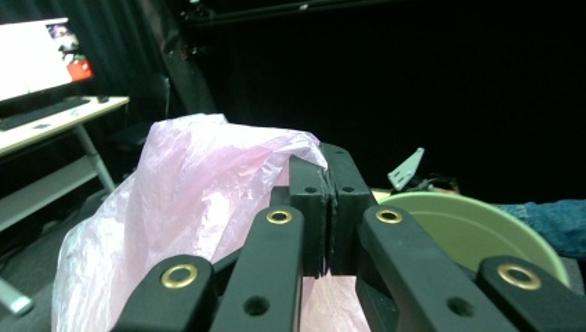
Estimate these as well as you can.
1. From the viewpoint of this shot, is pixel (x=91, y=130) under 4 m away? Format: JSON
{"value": true}
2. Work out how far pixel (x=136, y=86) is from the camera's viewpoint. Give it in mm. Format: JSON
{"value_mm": 2217}
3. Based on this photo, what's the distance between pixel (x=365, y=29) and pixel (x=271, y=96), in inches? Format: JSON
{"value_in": 21.7}
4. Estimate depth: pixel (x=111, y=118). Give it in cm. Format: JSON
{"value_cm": 222.2}
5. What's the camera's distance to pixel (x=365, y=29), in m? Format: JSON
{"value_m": 1.196}
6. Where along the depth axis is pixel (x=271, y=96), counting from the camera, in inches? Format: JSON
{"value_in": 59.9}
